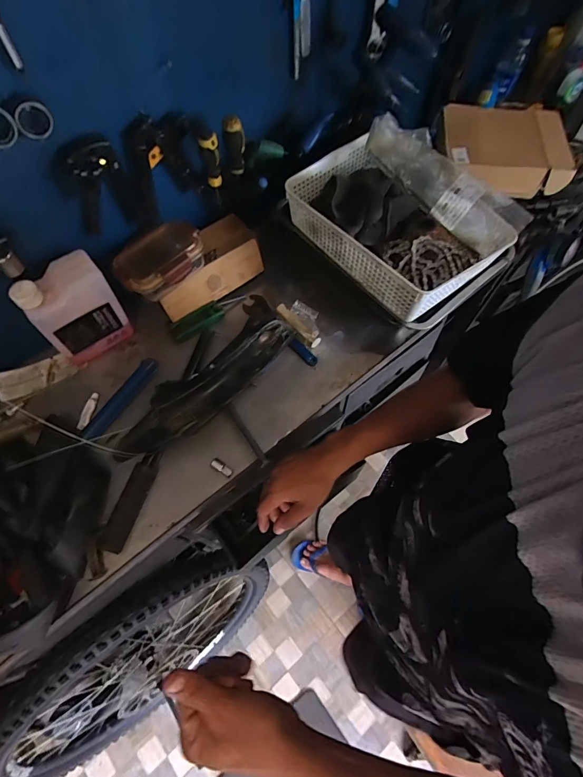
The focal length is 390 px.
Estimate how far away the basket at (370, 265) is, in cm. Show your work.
Edges: (310, 165), (471, 294)
Real size: about 36.7 cm
Apparent size = sqrt((471 - 310)^2 + (294 - 165)^2) = 206 px
Depth = focal length * real size / apparent size = 390 * 36.7 / 206 = 69.5 cm
